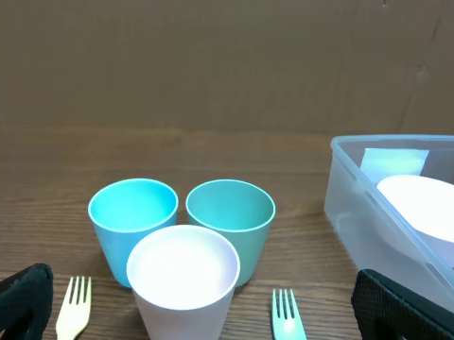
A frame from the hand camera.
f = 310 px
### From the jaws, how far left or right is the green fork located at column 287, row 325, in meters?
Right: 0.069 meters

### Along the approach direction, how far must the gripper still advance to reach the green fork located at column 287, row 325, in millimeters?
~103 millimeters

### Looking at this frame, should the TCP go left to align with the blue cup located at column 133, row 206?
Yes

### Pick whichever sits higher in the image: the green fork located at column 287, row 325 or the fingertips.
The fingertips

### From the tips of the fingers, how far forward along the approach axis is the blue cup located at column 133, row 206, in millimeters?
~185 millimeters

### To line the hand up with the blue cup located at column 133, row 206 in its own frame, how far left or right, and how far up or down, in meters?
Left: 0.070 meters and down: 0.092 meters

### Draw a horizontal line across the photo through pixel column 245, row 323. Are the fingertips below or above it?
Above

